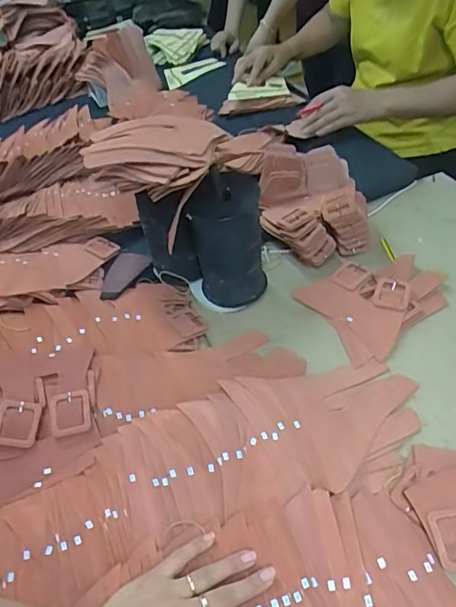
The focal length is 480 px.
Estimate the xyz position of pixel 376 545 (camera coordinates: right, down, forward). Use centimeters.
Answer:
(14.2, 23.0, 45.6)

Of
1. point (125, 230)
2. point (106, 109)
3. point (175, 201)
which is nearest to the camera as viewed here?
point (175, 201)

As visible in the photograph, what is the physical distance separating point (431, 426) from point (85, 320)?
0.47 metres

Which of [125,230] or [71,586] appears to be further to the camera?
[125,230]

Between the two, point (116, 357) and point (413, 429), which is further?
point (116, 357)

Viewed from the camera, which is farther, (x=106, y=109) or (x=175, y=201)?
(x=106, y=109)

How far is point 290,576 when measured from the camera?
17.08 inches

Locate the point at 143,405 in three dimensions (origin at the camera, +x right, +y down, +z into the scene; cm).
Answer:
(-10.4, 12.5, 58.7)

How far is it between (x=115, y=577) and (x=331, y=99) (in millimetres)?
867

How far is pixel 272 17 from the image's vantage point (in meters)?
1.19

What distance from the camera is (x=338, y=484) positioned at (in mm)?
495

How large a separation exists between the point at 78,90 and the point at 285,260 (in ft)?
2.69

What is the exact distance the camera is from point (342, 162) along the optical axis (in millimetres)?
777

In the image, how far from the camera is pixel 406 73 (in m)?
1.01

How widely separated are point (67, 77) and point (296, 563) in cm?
126.0

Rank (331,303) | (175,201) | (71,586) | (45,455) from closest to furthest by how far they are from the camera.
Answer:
(71,586)
(45,455)
(175,201)
(331,303)

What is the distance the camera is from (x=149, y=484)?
50.0 centimetres

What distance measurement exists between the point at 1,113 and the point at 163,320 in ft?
2.91

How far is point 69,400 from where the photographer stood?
57.8 cm

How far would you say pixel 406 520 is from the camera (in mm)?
477

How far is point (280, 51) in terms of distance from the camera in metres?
1.08

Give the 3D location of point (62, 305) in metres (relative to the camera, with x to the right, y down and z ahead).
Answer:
(-0.245, 0.003, 0.710)

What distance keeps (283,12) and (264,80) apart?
0.25 m
